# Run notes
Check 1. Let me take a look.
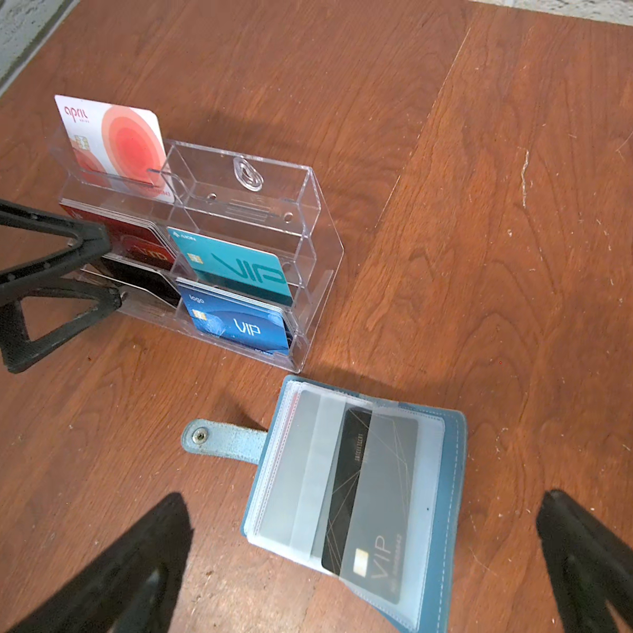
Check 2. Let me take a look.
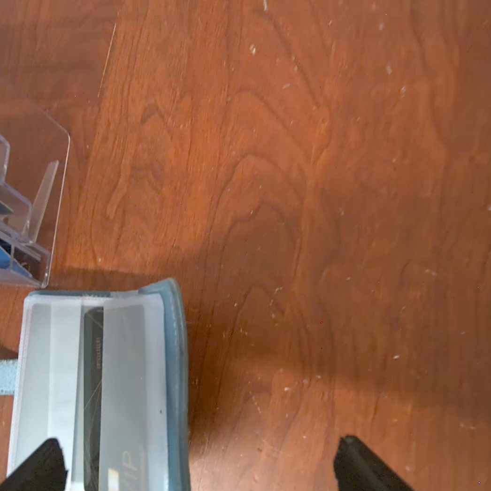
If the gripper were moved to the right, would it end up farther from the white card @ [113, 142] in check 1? yes
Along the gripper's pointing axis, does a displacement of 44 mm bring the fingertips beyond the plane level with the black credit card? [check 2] no
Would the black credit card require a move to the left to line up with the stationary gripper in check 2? no
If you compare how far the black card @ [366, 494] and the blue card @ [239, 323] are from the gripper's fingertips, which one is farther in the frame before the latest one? the blue card
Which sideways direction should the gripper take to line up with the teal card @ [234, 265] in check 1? left
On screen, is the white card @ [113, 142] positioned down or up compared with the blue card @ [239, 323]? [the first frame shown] up
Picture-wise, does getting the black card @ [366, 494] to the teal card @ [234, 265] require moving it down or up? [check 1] up
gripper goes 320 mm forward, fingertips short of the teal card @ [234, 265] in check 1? no
